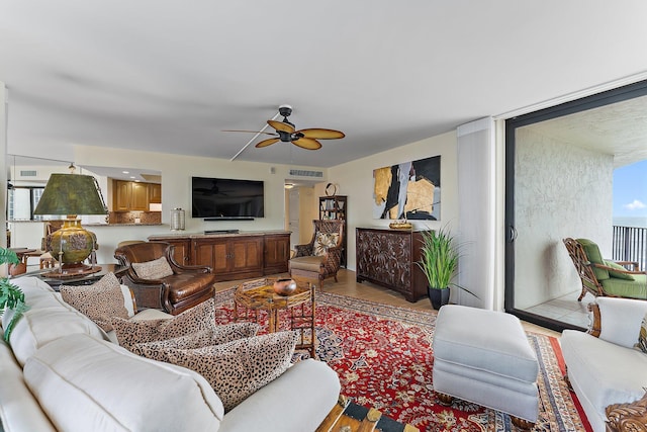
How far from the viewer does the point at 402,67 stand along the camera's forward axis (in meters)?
2.11

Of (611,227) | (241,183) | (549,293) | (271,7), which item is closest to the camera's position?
(271,7)

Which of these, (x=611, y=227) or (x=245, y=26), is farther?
(x=611, y=227)

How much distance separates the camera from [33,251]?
4.29 meters

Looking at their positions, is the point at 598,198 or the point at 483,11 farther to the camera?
the point at 598,198

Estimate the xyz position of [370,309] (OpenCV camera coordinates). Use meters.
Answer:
(0.58, 1.14, 3.42)

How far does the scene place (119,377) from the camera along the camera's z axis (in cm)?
59

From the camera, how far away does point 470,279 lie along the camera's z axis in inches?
133

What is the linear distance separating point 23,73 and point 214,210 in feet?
10.9

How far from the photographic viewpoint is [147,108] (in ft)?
9.45

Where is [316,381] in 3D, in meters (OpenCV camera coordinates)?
(-0.02, 0.56, 0.94)

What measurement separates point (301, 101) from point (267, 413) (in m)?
2.58

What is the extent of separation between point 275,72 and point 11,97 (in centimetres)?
260

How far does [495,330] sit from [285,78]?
7.71 feet

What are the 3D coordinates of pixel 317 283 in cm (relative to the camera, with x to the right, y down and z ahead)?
(-9, 106, 438)

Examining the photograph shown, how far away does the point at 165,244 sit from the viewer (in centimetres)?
352

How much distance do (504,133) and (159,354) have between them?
151 inches

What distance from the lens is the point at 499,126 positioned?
3.24m

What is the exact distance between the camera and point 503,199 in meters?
3.26

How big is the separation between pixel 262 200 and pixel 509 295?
4.44 m

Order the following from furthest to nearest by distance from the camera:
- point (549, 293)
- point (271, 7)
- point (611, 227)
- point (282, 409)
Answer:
point (549, 293) → point (611, 227) → point (271, 7) → point (282, 409)

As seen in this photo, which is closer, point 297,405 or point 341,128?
point 297,405

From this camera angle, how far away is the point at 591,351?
155 cm
